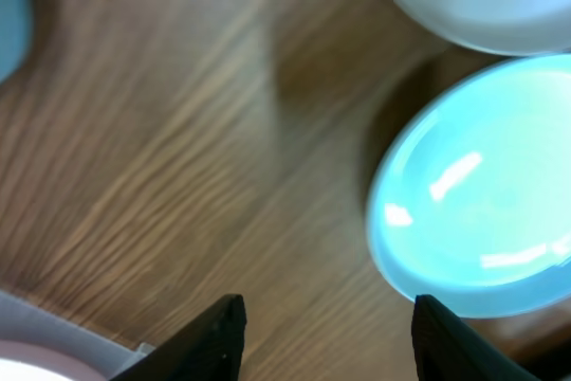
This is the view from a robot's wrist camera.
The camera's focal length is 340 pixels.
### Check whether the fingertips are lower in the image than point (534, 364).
no

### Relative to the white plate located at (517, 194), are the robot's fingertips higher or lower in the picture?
lower

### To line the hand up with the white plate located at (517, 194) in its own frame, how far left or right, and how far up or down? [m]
0.130 meters to the right and 0.027 meters down

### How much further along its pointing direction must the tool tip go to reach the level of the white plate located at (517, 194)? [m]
around 0.136 meters

